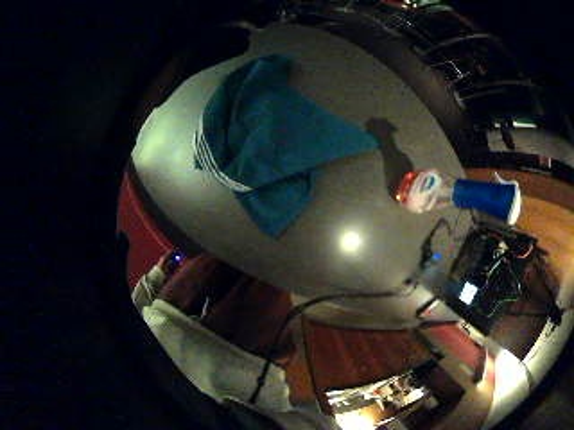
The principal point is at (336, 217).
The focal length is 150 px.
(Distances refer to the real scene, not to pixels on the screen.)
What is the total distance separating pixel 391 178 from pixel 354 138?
125mm

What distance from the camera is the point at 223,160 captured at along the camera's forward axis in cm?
19.3

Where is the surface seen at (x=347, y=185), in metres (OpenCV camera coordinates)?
(0.021, -0.062, 0.287)

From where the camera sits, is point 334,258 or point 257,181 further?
point 334,258

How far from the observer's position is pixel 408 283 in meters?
0.401

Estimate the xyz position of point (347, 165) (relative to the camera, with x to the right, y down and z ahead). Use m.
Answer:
(0.021, -0.101, 0.279)

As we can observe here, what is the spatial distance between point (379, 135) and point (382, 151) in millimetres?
38

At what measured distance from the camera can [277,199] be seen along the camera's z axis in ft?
0.804

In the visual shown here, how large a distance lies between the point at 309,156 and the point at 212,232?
0.809 ft

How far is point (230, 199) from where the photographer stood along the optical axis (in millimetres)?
232

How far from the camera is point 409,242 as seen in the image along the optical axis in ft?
1.190

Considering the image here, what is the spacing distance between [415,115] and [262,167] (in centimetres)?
39.4

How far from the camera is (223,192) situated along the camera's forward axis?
0.738 ft

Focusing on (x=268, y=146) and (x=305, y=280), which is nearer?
(x=268, y=146)

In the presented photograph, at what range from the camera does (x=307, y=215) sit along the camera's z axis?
27.7 centimetres

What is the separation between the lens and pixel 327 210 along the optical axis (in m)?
0.286

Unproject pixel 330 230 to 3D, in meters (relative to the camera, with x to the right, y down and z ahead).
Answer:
(-0.011, 0.027, 0.296)

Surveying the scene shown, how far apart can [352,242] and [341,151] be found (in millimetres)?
187

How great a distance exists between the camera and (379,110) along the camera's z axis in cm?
27.1

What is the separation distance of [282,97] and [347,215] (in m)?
0.267
